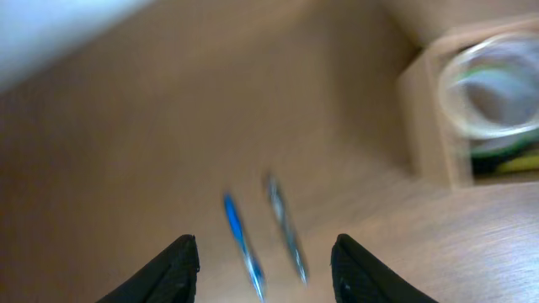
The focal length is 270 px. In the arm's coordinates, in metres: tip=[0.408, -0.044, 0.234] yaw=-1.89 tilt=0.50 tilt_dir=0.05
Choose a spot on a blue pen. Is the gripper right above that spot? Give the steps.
Blue pen: at (251, 262)
Spot straight below the gripper: (308, 182)
Gap right in the image ≈ -0.071 m
Gap up in the image ≈ -0.104 m
Image right, in the arm's axes = (cos(yaw), sin(yaw)) = (cos(-1.89), sin(-1.89)) = (-0.314, -0.949)
Image up, in the arm's axes = (-sin(yaw), cos(yaw)) = (0.949, -0.314)
Move = gap right × image right + gap up × image up = -0.071 × (-0.314, -0.949) + (-0.104) × (0.949, -0.314) = (-0.076, 0.100) m
Target = tip + move = (0.408, -0.044) + (-0.076, 0.100) = (0.332, 0.056) m
Distance to move = √((-0.076)² + 0.100²) = 0.126 m
Lined up (within 0.02 m)? 0.126 ≥ 0.02, so no
